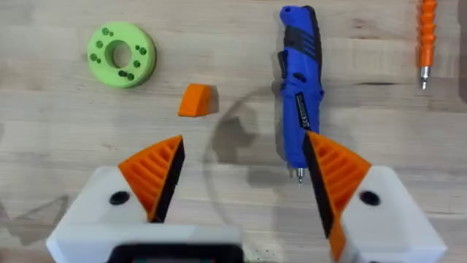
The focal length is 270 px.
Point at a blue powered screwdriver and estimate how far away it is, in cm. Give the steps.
Pixel: (300, 58)
Edge pixels: (281, 95), (323, 93)
Apparent size = √((323 - 281)² + (95 - 93)²) = 42 px
Physical size ≈ 5.2 cm
Depth = focal length × physical size / apparent size = 270 × 5.2 / 42 = 33.4 cm
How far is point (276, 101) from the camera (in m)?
0.369
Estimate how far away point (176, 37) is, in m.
0.371
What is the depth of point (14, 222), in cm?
40.9
